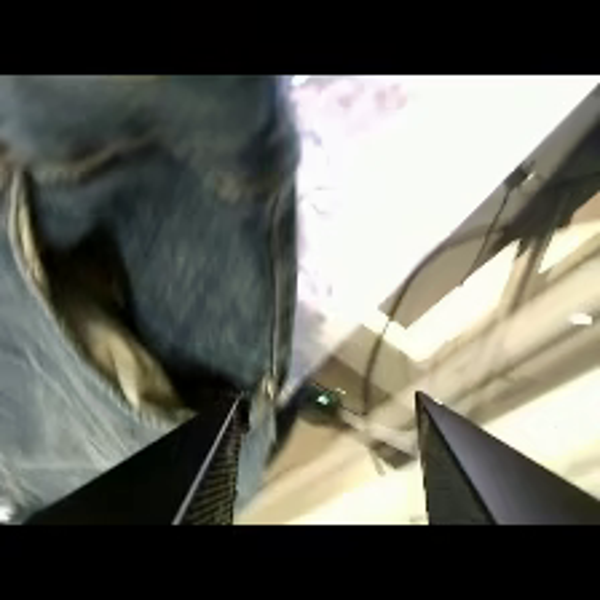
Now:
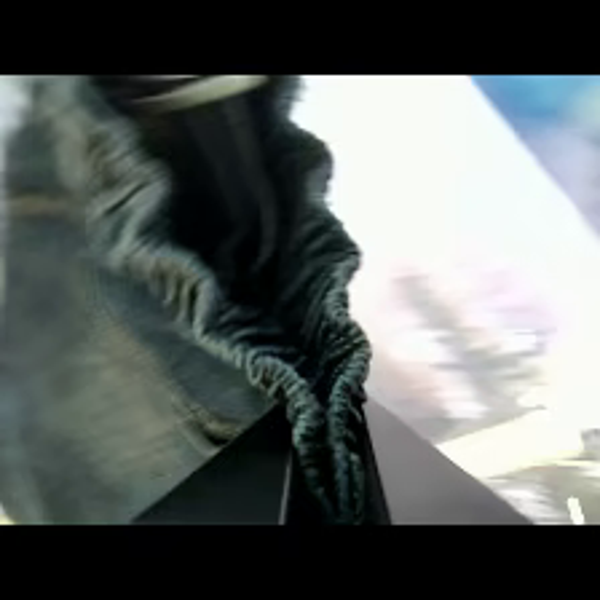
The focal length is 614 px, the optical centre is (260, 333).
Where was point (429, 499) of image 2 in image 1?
on the gripper
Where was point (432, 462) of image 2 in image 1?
on the gripper
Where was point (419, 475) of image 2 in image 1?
on the gripper
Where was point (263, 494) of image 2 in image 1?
on the gripper
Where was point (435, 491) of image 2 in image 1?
on the gripper
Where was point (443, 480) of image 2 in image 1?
on the gripper
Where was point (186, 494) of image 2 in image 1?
on the gripper
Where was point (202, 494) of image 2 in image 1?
on the gripper
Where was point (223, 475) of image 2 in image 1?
on the gripper
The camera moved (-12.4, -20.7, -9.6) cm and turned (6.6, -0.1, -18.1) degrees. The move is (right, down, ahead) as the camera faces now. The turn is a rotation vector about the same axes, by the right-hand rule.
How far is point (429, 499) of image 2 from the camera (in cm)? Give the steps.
Match in image 1: it moves with the camera, so can't triangulate
Depth ≈ 10.5 cm
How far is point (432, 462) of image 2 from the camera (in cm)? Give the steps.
Match in image 1: it moves with the camera, so can't triangulate
Depth ≈ 12.0 cm
